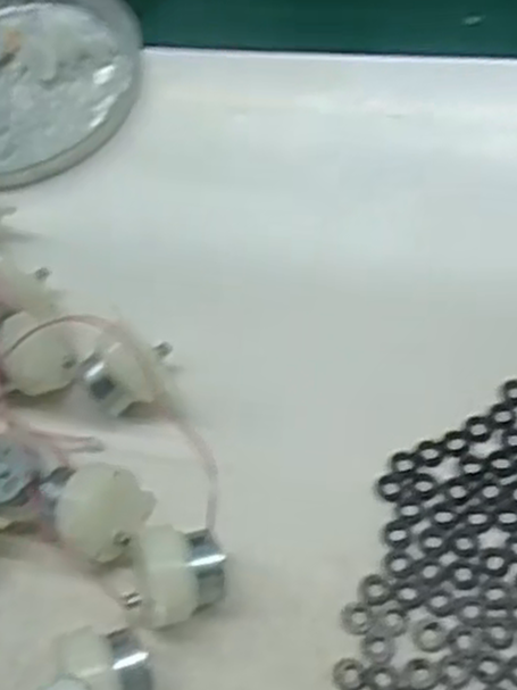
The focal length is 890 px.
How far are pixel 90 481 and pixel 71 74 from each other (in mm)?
234

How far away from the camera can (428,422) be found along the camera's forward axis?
32.6cm

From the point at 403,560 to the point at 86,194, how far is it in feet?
0.677

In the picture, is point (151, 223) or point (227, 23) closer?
point (151, 223)

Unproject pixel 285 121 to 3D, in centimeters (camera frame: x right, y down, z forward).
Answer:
(1.2, -10.1, 41.4)

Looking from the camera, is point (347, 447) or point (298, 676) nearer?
point (298, 676)

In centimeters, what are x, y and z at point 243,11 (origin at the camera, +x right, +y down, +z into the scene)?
(-1.8, -36.6, 100.4)

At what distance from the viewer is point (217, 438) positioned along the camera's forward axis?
12.90 inches

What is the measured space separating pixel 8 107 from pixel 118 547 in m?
0.241

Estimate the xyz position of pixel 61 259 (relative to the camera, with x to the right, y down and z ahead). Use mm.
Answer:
(-82, -35, 370)

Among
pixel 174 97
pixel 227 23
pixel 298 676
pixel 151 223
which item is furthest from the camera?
pixel 227 23

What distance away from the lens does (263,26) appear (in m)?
1.014

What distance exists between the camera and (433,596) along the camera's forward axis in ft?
0.961

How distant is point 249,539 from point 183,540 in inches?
1.36

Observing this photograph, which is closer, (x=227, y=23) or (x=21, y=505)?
(x=21, y=505)

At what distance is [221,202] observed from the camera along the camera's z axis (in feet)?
1.294

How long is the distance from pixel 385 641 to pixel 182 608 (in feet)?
0.220

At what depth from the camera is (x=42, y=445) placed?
307 mm

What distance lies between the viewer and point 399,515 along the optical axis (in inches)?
12.13

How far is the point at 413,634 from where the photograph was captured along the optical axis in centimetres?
28.7

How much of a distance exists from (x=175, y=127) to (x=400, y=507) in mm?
208

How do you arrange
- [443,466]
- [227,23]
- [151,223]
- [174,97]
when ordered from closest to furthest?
1. [443,466]
2. [151,223]
3. [174,97]
4. [227,23]

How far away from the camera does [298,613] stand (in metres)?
0.294
